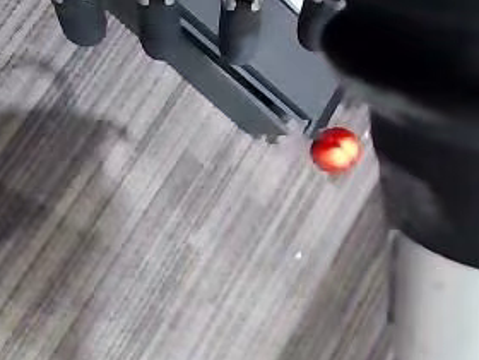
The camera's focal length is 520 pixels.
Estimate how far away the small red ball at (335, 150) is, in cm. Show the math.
Actual size ≈ 6.2 cm
Opposite edges: (318, 168), (353, 133)
Size in pixels = √((353 − 318)² + (168 − 133)²) = 49 px
Distance = focal length × actual size ÷ size in pixels = 520 × 6.2 ÷ 49 = 65.8 cm
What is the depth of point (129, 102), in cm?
60.5
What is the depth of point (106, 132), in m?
0.60
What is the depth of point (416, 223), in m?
0.09
